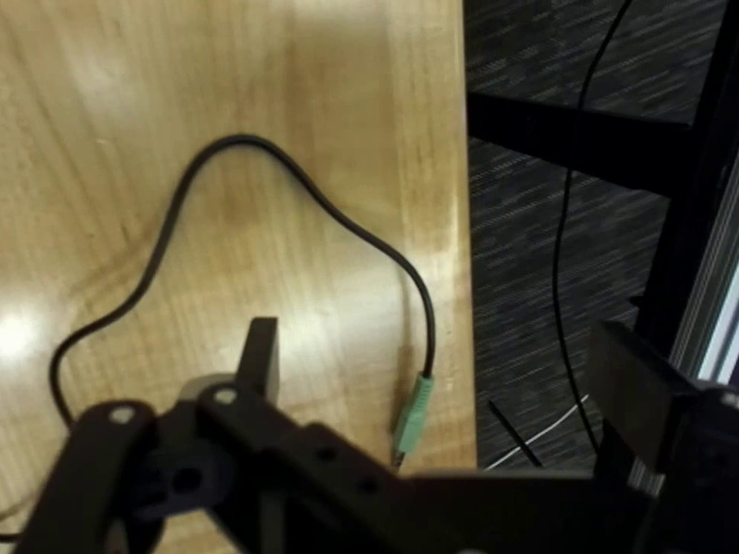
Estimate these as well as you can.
[request] Depth reading at the aux jack at [415, 416]? (in inches) Round it. Format: JSON
[reply] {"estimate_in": 8}
[request] Is the spot at [367, 446] nearer the camera than the spot at [382, 171] is? Format: JSON
[reply] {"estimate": false}
[request] Would you say the spot at [290, 50] sits under 10 in away from the camera? Format: JSON
[reply] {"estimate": true}
[request] Do you think the spot at [650, 490] or the spot at [31, 151] is closer to the camera? Format: JSON
[reply] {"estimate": "spot at [31, 151]"}
